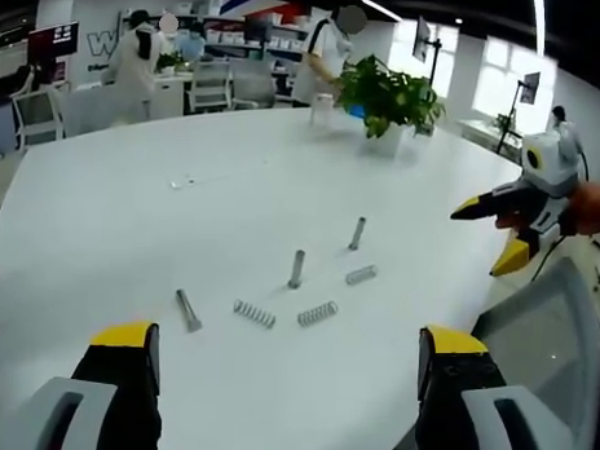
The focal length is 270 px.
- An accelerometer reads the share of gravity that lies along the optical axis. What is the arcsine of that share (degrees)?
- 34°
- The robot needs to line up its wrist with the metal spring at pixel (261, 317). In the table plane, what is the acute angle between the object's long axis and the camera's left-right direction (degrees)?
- 23°
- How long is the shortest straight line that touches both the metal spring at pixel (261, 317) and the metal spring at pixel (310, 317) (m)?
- 0.028 metres
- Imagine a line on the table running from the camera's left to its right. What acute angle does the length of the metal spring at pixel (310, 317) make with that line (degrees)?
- 29°
